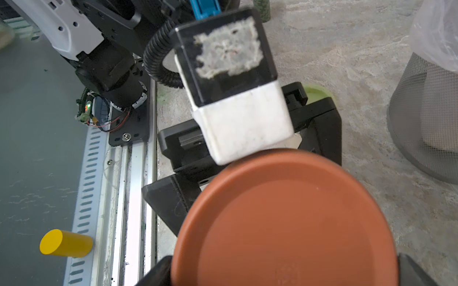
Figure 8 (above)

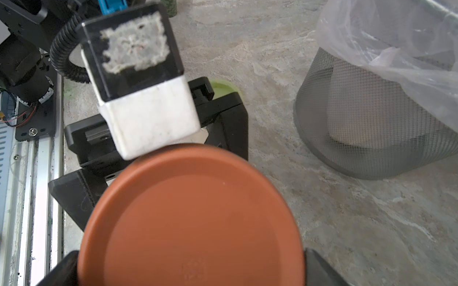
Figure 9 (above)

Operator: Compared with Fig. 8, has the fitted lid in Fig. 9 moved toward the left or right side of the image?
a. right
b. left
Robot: b
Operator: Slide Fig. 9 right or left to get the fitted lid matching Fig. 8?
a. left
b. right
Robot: b
